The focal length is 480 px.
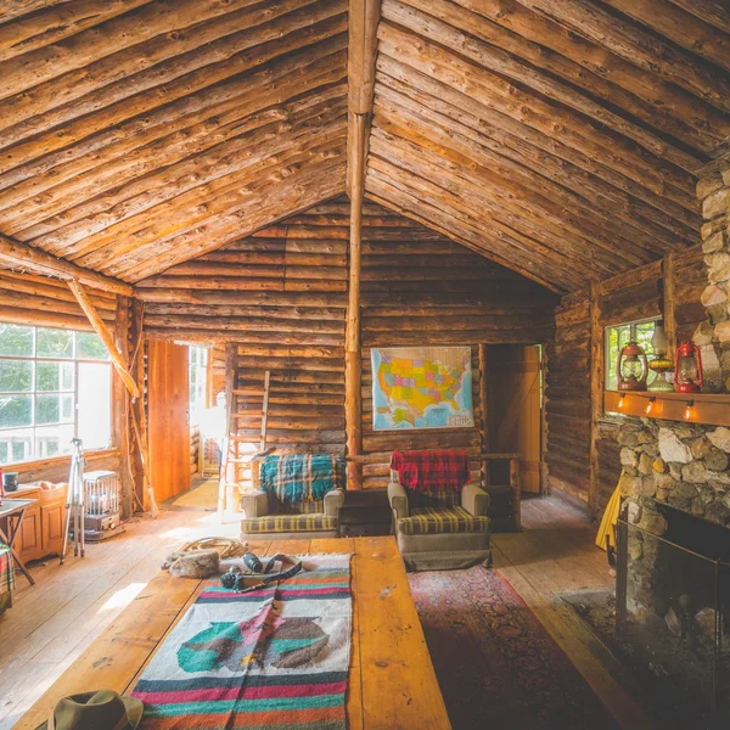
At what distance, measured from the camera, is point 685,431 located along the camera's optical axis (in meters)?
3.30

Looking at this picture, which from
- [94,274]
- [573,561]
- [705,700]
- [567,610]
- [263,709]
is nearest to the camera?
[263,709]

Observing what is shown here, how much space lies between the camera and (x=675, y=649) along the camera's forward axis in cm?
309

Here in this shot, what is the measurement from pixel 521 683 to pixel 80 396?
5968 mm

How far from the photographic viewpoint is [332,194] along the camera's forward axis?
23.0 ft

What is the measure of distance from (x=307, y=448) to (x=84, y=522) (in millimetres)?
3001

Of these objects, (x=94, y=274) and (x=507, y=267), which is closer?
(x=94, y=274)

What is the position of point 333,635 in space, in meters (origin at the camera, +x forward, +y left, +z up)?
(2.30, 0.15, -1.30)

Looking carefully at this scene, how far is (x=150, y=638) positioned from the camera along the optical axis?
7.57 ft

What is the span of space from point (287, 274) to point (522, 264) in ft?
11.3

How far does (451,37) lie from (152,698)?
4188 millimetres

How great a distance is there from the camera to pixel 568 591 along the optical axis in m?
4.27

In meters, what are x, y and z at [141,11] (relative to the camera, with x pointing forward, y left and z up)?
(3.02, 1.41, 2.23)

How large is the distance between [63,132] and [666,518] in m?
5.30

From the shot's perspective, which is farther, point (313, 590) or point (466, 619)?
point (466, 619)

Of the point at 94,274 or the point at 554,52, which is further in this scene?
the point at 94,274

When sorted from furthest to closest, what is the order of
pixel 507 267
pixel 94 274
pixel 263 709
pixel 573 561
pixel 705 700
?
pixel 507 267 → pixel 94 274 → pixel 573 561 → pixel 705 700 → pixel 263 709

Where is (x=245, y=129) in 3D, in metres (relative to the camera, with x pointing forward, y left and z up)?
(4.44, 1.11, 2.18)

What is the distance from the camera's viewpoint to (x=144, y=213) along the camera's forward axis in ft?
17.1

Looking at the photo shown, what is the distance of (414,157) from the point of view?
17.3 feet

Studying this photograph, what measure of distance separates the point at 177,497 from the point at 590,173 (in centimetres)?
736

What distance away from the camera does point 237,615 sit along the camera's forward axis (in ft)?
8.19

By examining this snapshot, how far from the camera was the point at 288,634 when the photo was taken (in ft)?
7.60
